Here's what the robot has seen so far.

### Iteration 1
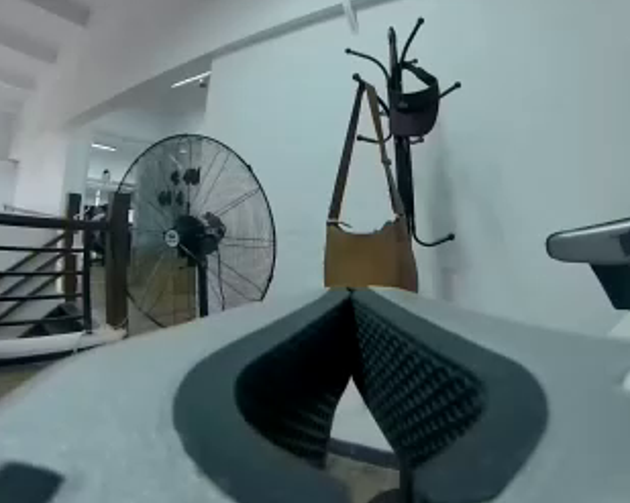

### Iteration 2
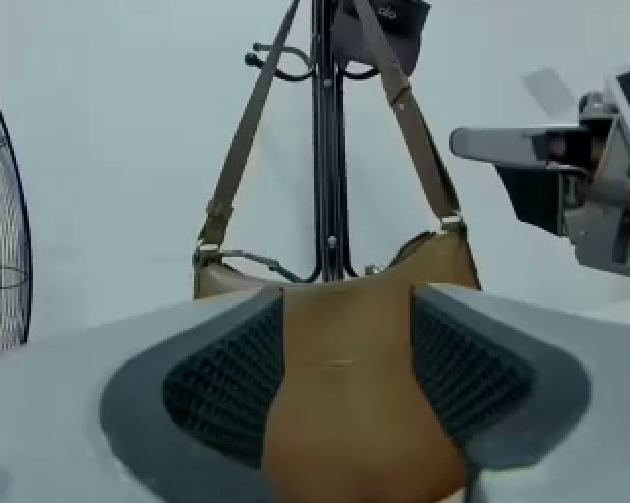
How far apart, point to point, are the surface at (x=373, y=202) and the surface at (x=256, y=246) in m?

0.32 metres.

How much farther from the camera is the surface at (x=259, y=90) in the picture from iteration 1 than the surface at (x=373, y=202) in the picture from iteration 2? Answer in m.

0.72 metres.

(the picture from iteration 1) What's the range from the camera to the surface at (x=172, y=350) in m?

0.08 metres.

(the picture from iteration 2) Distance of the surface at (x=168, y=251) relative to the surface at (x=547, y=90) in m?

1.43 metres.

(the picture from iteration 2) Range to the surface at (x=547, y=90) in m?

0.92 metres.

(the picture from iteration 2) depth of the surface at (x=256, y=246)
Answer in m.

0.72 metres.

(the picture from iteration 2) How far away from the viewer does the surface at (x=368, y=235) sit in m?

0.80 metres.

